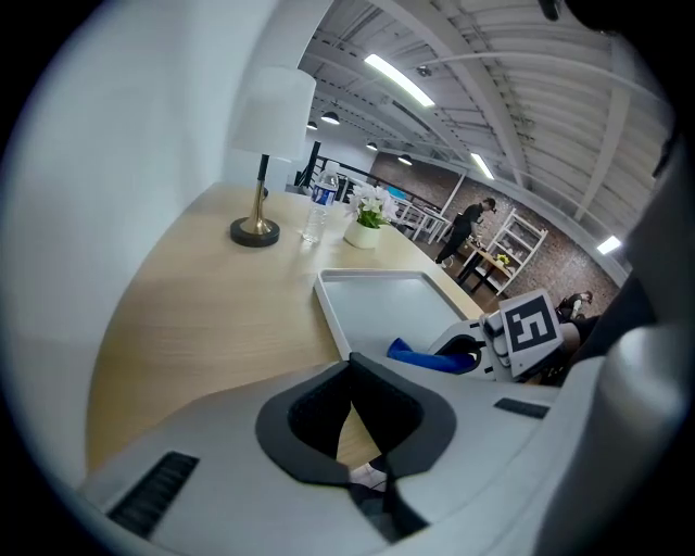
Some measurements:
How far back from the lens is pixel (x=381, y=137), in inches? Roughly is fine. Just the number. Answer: 199
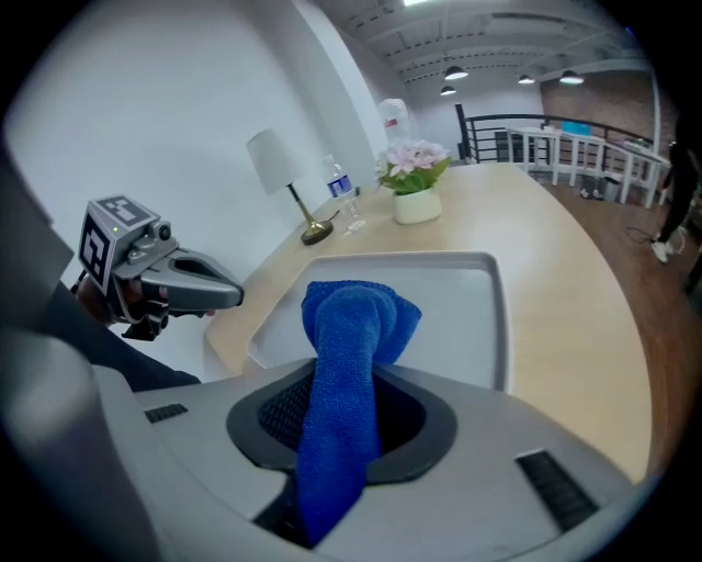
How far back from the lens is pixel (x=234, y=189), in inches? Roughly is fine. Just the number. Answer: 21
